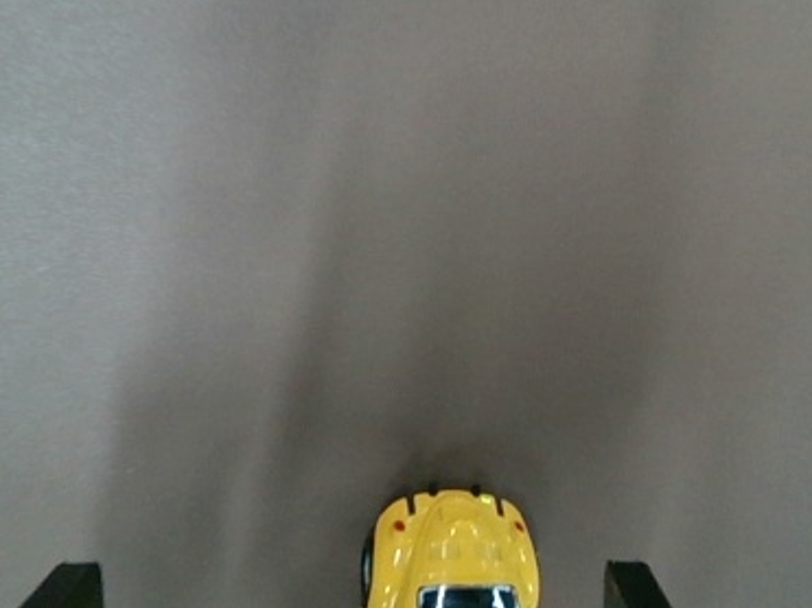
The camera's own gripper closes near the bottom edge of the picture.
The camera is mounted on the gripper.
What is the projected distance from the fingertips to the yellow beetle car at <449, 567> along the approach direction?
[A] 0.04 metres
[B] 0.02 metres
A
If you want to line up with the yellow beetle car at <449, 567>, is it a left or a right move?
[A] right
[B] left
A
